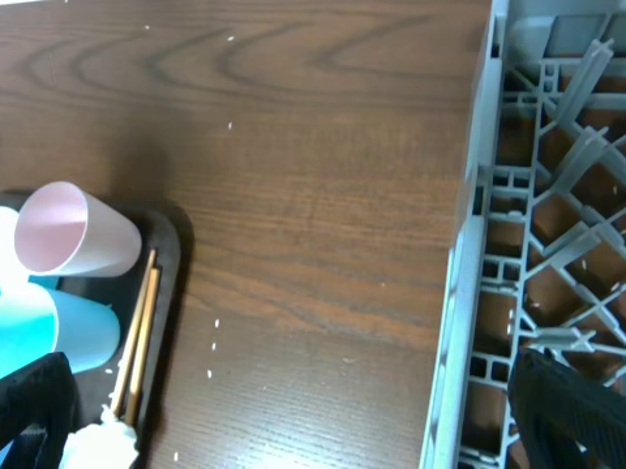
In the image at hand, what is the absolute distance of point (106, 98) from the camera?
18.17 inches

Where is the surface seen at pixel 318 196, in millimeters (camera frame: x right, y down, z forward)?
(5, -33, 364)

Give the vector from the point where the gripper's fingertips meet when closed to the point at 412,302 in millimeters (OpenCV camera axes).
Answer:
(79, 17, 227)

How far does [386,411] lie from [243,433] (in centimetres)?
11.5

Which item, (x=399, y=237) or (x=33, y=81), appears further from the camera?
(x=33, y=81)

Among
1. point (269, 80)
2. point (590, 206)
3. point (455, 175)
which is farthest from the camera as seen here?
point (269, 80)

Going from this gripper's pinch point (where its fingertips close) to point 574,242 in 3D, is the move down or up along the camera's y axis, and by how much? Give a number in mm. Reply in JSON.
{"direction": "up", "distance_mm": 30}

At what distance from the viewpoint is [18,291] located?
32.1 cm

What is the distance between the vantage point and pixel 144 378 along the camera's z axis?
14.14 inches

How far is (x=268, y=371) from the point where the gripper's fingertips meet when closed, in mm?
258

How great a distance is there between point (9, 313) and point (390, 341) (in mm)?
302

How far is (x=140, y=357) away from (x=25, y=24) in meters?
0.480

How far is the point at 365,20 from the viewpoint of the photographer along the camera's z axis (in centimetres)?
39.2

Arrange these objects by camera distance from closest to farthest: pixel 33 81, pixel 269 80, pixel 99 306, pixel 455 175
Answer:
pixel 455 175 → pixel 99 306 → pixel 269 80 → pixel 33 81

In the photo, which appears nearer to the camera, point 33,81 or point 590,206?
point 590,206

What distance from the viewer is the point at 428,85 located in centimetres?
36.1

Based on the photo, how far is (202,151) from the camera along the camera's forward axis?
1.339 feet

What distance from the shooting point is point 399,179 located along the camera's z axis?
1.142ft

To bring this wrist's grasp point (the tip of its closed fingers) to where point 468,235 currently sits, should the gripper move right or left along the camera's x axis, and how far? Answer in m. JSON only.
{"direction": "right", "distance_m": 0.086}

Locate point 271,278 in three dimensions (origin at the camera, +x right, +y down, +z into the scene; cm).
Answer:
(-3.5, 3.7, 35.7)

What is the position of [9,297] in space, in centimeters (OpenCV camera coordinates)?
(-24.0, 5.0, 32.3)

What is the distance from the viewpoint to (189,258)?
38.4cm

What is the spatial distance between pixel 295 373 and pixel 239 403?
0.175 ft

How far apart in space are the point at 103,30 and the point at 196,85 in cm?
16.8

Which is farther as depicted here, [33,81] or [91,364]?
[33,81]

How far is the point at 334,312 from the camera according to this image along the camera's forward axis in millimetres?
337

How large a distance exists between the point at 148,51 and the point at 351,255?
330 mm
